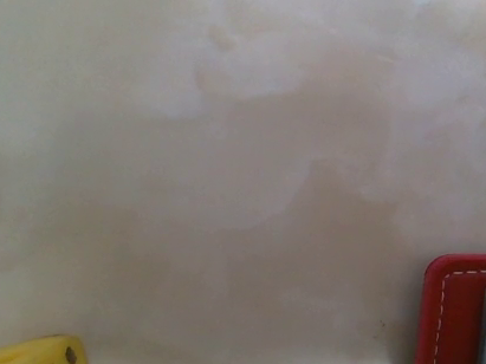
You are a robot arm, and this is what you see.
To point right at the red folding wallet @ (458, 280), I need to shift 1.2 inches right and 0.5 inches up.
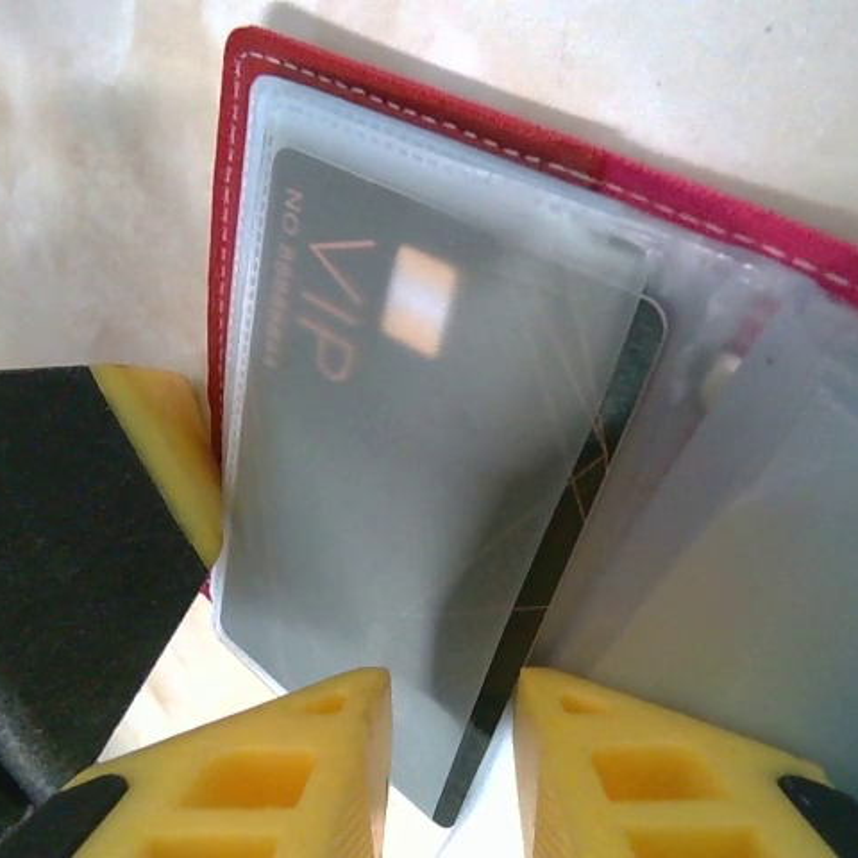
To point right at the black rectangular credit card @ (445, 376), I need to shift 0.0 inches left and 1.6 inches up.
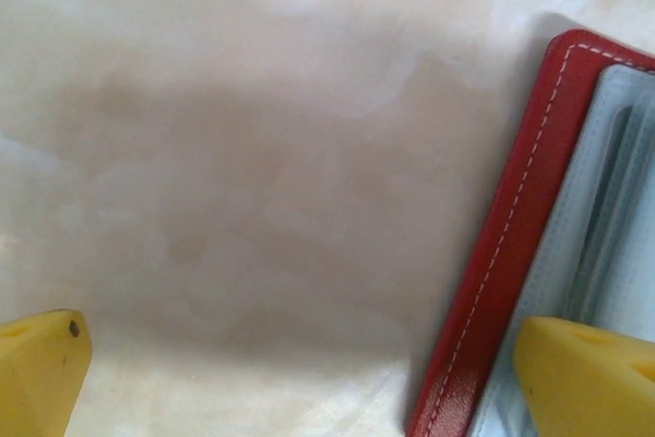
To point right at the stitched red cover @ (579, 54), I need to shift 2.3 inches right and 2.2 inches up.
